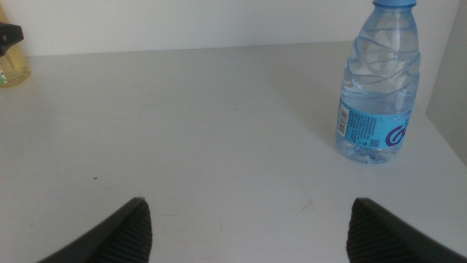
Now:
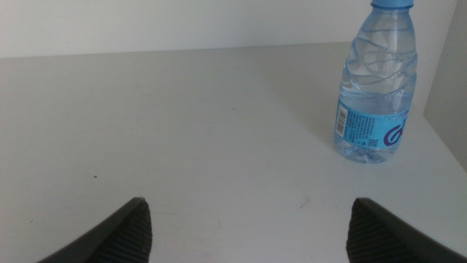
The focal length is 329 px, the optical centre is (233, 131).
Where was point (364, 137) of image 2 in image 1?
[366, 137]
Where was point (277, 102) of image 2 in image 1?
[278, 102]
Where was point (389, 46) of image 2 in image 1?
[391, 45]
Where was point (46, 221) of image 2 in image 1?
[45, 223]
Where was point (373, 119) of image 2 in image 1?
[374, 119]
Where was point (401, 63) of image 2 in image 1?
[404, 63]
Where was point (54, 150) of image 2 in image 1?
[54, 152]
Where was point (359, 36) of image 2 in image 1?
[361, 35]
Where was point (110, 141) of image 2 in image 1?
[110, 142]
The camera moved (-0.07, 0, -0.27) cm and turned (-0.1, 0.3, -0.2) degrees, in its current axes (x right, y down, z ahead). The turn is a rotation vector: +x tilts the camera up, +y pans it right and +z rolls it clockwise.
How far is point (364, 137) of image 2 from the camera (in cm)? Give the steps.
Same point in image 1: (366, 137)
Lens distortion: small
Without the rotation = (366, 137) rotated by (0.1, -0.3, 0.2) degrees = (364, 137)
Parallax in x = 364 − 364 = 0 px, too small to triangulate
Estimated depth ≈ 31.4 cm
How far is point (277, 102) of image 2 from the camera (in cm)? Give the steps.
Same point in image 1: (278, 102)
Lens distortion: small
Without the rotation = (278, 102) rotated by (0.1, -0.3, 0.2) degrees = (276, 102)
Parallax in x = 276 − 277 = -1 px, too small to triangulate
Estimated depth ≈ 45.1 cm
